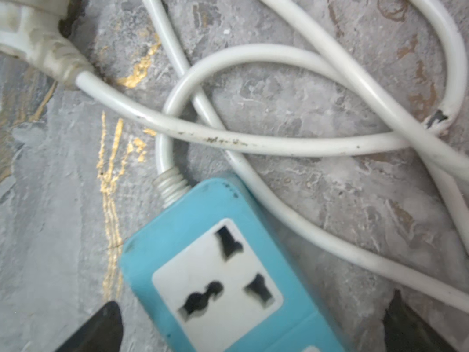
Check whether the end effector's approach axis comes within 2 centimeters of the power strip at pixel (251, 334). yes
